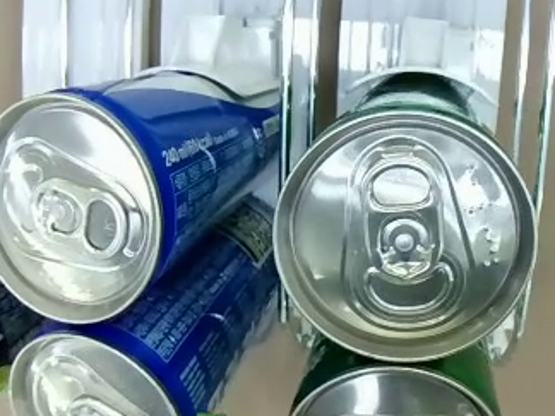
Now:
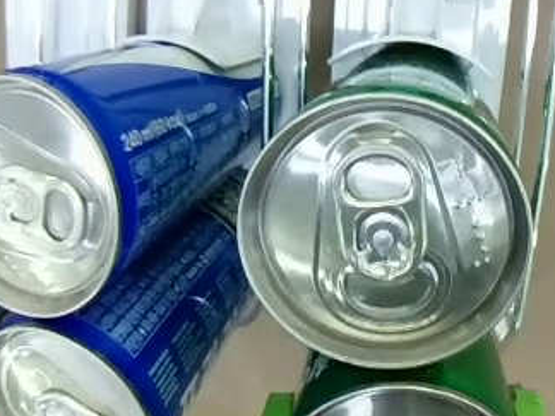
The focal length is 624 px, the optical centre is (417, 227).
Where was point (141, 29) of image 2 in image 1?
[155, 63]
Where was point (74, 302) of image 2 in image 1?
[113, 307]
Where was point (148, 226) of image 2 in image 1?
[183, 237]
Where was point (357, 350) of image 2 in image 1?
[377, 346]
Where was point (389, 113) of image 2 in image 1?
[410, 129]
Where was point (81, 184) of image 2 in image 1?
[124, 195]
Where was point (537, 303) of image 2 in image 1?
[536, 318]
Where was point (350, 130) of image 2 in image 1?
[376, 144]
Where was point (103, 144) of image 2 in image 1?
[147, 158]
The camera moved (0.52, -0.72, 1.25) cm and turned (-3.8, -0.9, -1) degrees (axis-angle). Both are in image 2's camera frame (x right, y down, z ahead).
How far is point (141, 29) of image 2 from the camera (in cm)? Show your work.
Same point in image 1: (155, 63)
Lens distortion: too large to triangulate
Estimated depth ≈ 22.5 cm
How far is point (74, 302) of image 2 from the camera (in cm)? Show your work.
Same point in image 1: (113, 307)
Lens distortion: too large to triangulate
Estimated depth ≈ 11.3 cm
